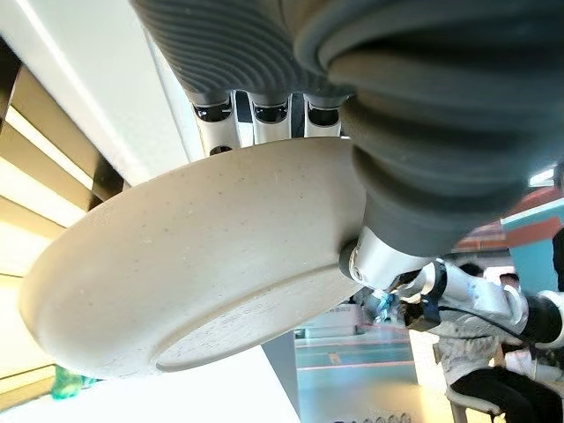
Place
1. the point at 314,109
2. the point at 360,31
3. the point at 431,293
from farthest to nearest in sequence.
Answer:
1. the point at 431,293
2. the point at 314,109
3. the point at 360,31

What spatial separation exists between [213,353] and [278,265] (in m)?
0.156

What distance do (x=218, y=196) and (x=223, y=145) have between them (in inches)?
2.67

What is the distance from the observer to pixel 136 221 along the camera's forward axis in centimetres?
8.7

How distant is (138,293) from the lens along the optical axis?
0.291ft

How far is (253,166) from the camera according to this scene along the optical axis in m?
0.092

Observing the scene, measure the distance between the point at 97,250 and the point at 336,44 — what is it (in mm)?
86

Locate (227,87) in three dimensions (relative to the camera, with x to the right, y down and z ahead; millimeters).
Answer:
(-21, -48, 95)

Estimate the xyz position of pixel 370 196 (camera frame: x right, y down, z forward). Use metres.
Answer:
(0.023, -0.009, 0.079)

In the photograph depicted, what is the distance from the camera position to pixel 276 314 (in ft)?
0.578

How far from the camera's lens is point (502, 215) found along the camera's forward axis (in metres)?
0.063

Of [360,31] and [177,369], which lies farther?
[177,369]

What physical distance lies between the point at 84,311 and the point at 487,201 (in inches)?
4.60

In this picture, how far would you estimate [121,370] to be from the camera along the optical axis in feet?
0.368

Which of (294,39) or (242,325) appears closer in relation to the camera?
(294,39)

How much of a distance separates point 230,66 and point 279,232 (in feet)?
0.172

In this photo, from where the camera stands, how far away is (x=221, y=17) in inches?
2.49

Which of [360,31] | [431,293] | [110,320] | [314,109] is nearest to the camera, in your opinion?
[360,31]

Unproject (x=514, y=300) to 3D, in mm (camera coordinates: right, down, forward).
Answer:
(280, 91, 347)

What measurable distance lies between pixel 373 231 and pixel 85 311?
0.095 m

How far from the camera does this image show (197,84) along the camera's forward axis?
9.3 cm

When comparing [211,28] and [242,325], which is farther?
[242,325]

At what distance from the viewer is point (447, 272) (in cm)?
32.5
